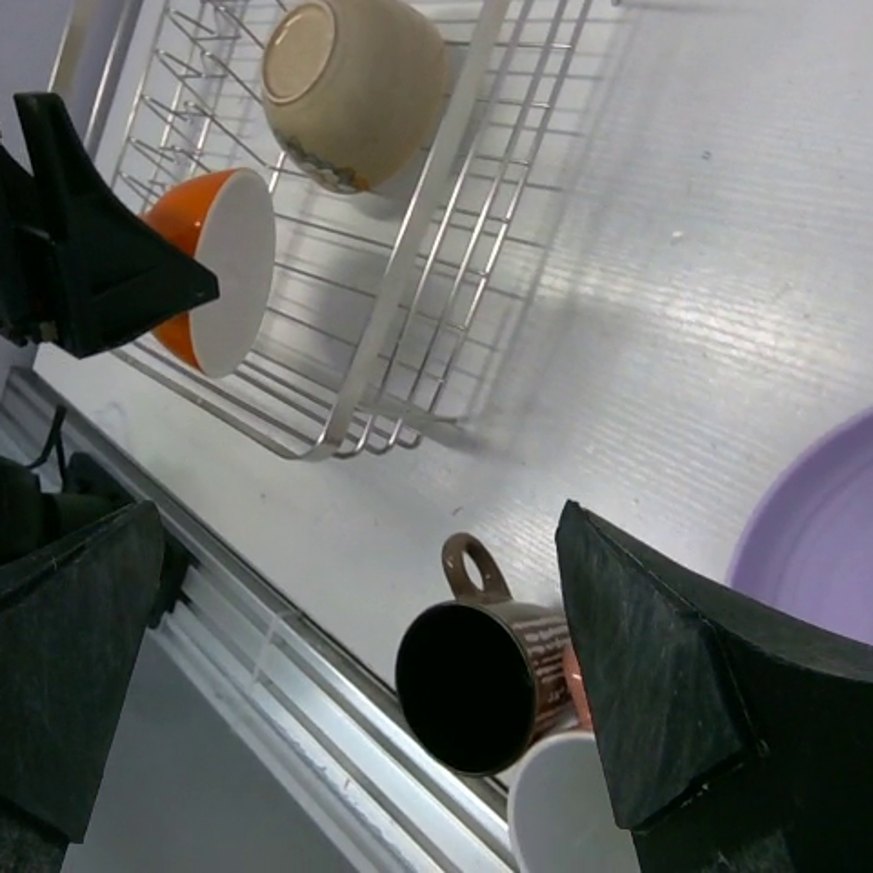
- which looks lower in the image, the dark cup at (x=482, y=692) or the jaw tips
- the dark cup at (x=482, y=692)
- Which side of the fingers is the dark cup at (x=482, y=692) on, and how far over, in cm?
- right 4.9 cm
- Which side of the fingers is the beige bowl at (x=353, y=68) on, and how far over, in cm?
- left 1.2 cm
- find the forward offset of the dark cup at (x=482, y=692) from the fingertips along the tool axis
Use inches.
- 1.2 in
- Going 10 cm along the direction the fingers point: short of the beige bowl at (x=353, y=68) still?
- yes
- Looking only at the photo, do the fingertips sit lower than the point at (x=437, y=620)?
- no
